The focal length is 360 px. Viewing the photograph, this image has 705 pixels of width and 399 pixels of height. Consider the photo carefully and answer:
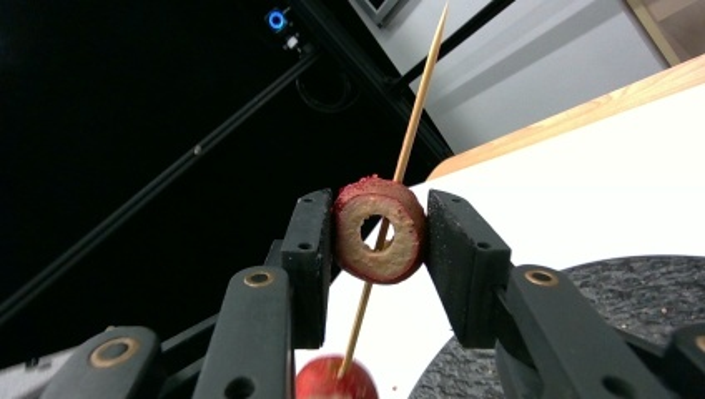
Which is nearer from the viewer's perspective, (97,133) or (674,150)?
(674,150)

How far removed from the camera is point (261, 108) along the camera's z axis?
1461 mm

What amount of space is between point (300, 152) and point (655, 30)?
1.278m

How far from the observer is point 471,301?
75 millimetres

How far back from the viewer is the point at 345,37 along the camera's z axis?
1.501m

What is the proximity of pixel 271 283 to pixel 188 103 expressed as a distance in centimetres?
145.8

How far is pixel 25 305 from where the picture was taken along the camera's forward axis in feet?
3.504

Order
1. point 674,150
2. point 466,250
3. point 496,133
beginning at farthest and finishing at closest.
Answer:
point 496,133 → point 674,150 → point 466,250

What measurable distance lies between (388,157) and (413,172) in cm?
14.6

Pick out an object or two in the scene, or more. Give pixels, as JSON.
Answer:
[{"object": "ring-shaped fruit slice", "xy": [381, 230]}]

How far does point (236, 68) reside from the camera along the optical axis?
1.444m

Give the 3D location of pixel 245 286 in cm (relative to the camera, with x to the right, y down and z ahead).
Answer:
(-2.0, 1.6, 6.8)

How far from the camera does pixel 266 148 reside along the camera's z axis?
4.771 ft

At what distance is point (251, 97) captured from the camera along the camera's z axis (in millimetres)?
1456

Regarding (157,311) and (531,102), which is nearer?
(157,311)

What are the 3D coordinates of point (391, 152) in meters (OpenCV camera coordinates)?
(0.187, -0.219, 1.691)

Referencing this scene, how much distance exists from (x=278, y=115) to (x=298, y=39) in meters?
0.365

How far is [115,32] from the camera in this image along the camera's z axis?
1271 mm
